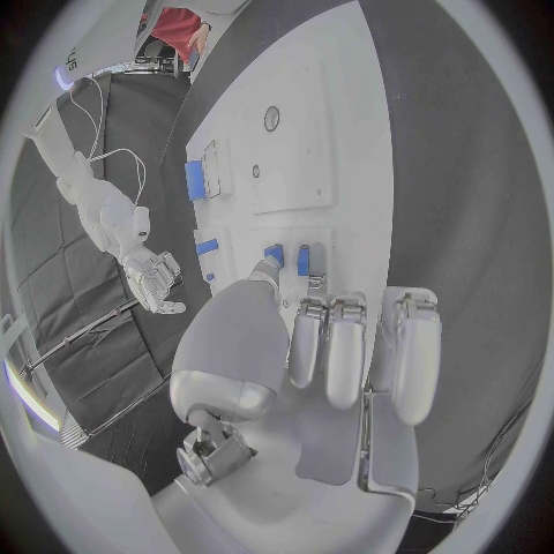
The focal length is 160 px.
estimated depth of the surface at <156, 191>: 825 millimetres
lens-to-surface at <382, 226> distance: 104 millimetres
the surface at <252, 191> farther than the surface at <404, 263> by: 77 millimetres
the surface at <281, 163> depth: 142 millimetres
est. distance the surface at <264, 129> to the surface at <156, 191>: 1138 millimetres
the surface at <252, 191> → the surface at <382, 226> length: 146 millimetres
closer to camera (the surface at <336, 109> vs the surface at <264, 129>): the surface at <336, 109>
